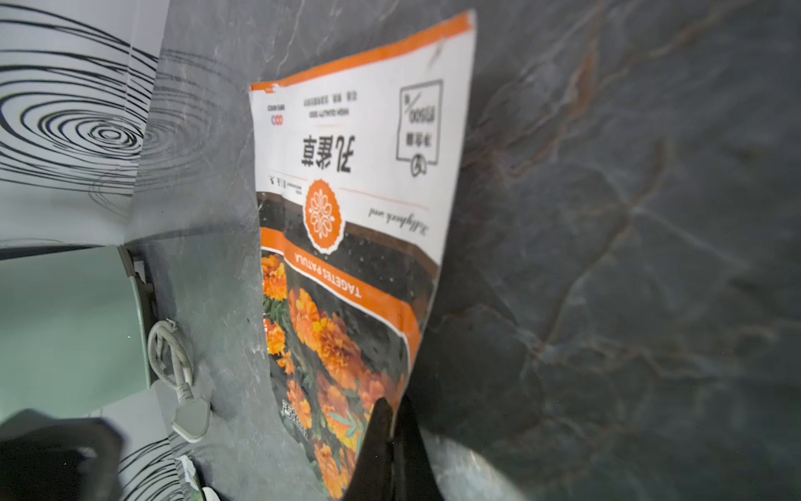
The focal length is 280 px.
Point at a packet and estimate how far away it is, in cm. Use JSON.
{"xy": [360, 124], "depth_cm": 8.2}
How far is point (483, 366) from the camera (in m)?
0.077
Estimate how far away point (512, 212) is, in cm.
6.5
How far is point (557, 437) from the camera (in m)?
0.067
